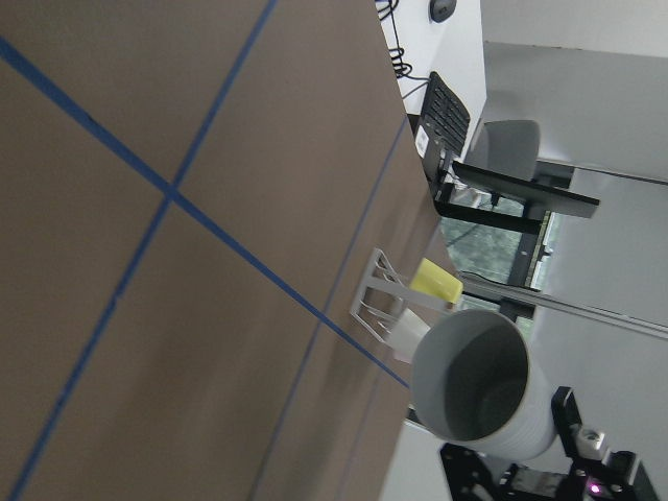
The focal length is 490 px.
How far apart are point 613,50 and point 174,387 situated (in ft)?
7.601

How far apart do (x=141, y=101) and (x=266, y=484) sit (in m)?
0.604

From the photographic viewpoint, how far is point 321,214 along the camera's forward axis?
69.6cm

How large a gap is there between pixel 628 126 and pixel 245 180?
2554 mm

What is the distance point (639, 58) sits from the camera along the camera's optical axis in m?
2.052

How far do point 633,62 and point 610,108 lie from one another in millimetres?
329

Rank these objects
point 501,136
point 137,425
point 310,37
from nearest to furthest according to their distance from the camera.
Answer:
point 137,425
point 310,37
point 501,136

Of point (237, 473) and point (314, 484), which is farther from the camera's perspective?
point (314, 484)

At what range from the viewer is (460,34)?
1.354 meters

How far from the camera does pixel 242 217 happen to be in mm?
538

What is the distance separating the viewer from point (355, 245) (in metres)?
0.827

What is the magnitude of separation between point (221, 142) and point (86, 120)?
0.146 metres

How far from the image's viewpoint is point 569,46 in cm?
215.9

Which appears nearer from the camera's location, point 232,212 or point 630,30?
point 232,212

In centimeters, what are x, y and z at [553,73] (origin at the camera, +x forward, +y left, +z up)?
(232.5, -105.1, 86.3)

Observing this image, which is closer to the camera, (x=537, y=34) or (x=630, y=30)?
(x=630, y=30)

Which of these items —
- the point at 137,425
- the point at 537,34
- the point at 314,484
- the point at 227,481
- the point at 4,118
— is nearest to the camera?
the point at 4,118

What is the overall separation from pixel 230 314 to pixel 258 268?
0.066 meters

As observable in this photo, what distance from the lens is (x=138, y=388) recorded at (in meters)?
0.463

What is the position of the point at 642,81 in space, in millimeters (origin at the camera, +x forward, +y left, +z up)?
(2158, -1376, 766)

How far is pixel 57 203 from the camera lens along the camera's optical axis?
347mm

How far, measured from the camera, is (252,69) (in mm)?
490

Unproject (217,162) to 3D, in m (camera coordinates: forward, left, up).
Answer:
(0.481, 0.116, 0.090)
